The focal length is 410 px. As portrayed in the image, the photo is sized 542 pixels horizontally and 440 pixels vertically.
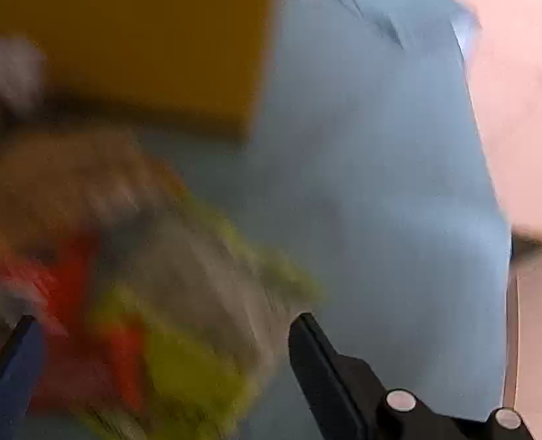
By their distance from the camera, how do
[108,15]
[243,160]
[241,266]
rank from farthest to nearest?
[243,160]
[241,266]
[108,15]

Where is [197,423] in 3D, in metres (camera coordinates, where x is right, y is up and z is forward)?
(-0.025, -0.077, 0.138)

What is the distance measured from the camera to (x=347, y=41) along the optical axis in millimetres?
244

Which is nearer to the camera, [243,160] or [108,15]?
[108,15]

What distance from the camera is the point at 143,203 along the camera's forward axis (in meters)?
0.147

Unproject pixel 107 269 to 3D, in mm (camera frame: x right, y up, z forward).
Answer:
(-63, -20, 148)

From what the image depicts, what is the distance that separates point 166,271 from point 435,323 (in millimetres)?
125

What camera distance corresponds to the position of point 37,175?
13.2 cm

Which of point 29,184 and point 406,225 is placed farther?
point 406,225

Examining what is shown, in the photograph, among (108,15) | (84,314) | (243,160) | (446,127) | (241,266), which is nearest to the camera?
(108,15)

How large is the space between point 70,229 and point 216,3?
0.306ft

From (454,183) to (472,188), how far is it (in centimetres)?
1.3

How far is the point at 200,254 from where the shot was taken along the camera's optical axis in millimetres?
158

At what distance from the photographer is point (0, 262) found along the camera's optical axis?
4.83 inches

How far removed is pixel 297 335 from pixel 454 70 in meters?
0.238

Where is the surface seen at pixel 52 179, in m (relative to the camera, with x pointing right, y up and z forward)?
(-0.079, 0.015, 0.132)

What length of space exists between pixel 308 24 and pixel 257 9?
0.149m

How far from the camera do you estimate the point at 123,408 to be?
13.4 centimetres

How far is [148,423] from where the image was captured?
0.134 metres

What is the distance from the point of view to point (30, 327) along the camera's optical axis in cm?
8.9

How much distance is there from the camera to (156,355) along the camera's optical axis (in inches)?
5.55

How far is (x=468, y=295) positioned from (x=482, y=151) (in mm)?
95
